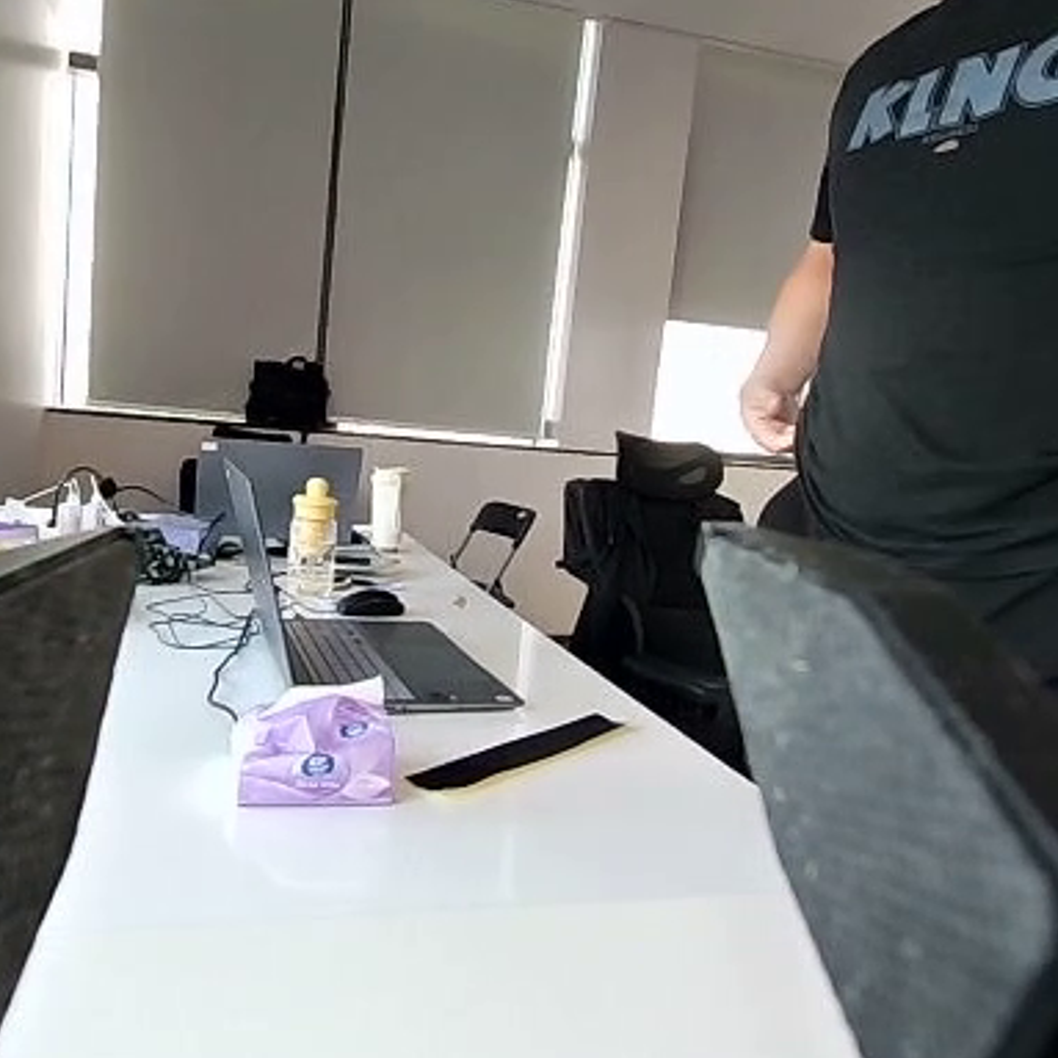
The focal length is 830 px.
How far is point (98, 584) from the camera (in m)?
0.09
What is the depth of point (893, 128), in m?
0.82
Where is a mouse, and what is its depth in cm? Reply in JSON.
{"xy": [366, 600], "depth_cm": 121.8}
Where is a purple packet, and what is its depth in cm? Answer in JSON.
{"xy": [316, 747], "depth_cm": 62.7}
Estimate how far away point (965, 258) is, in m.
0.77
